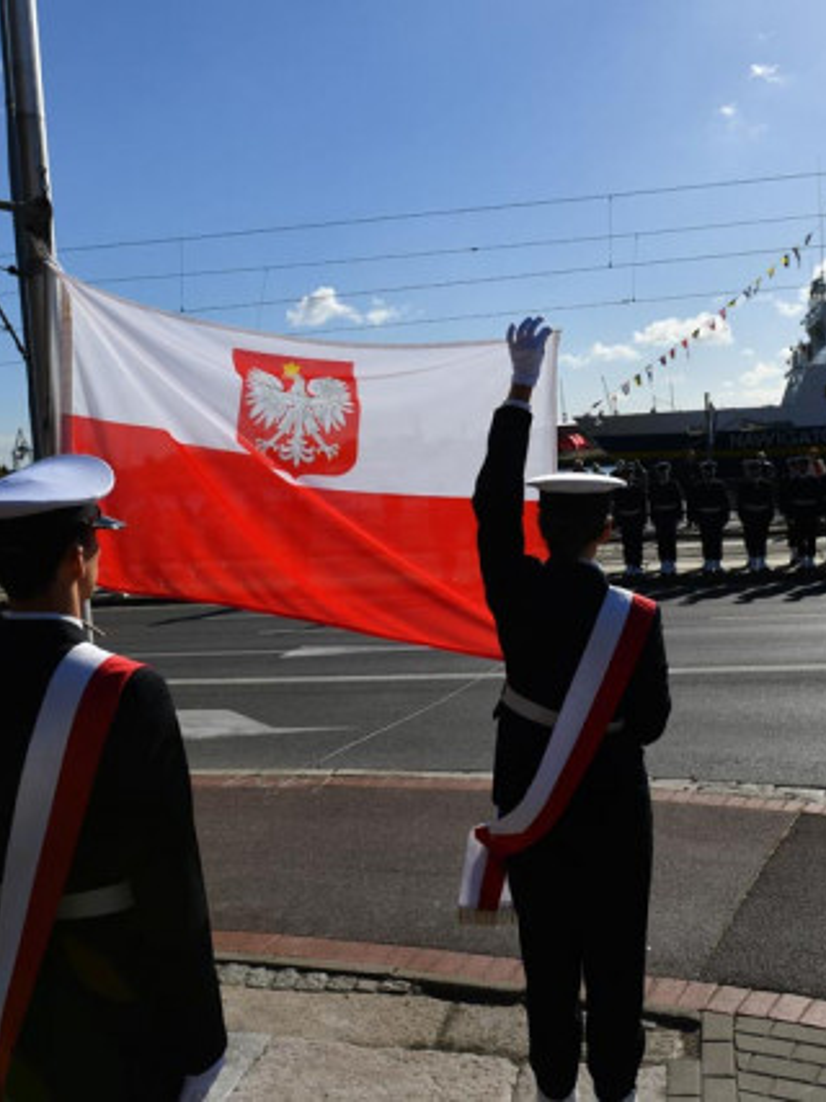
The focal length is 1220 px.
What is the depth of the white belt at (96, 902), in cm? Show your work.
Endpoints: (57, 912), (134, 896)
True size ~ 14.2 cm
Apparent size = sqrt((134 - 57)**2 + (912 - 896)**2) = 79 px
Distance = focal length * true size / apparent size = 1220 * 14.2 / 79 = 219.3 cm
